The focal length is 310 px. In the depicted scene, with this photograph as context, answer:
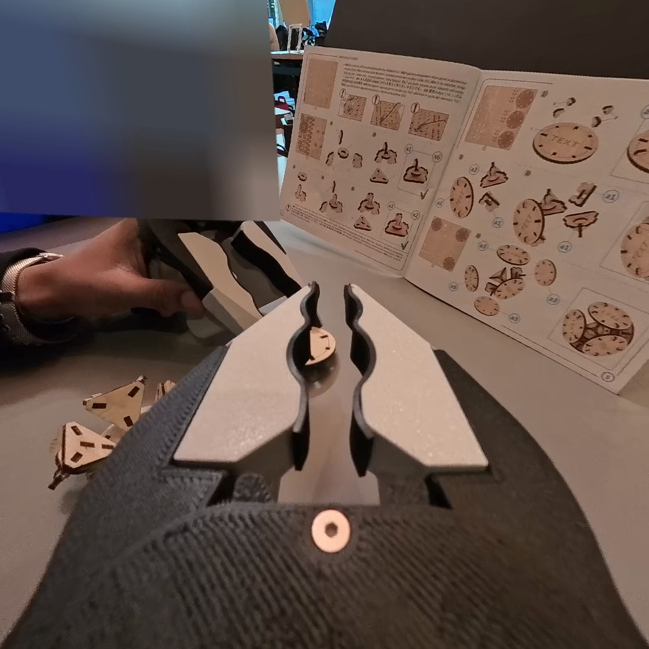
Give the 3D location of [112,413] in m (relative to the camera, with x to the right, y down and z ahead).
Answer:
(-0.119, 0.050, 0.182)

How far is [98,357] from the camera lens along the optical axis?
0.245 metres

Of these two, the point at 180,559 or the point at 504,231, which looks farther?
the point at 504,231

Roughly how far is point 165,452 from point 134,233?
20.5 cm

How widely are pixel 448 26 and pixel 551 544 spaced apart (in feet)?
1.164

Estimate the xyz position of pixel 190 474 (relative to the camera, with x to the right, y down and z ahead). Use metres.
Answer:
(-0.026, 0.029, 0.063)

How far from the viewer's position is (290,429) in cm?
7.1

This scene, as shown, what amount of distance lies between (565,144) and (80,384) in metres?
0.367

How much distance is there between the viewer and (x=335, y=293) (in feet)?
0.963

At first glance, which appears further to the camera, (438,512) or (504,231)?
(504,231)

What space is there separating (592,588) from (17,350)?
34.8cm

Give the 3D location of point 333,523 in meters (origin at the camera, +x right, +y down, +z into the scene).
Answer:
(0.002, 0.033, 0.053)

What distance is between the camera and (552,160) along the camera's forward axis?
0.666ft

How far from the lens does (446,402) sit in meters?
0.077

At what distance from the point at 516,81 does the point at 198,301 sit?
0.863 feet

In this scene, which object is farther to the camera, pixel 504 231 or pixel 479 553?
pixel 504 231

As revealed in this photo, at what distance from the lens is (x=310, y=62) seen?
0.300 metres

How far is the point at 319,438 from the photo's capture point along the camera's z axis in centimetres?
19.0

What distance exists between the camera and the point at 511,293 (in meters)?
0.237

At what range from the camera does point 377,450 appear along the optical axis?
2.80 inches

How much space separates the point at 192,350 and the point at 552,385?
26.0cm
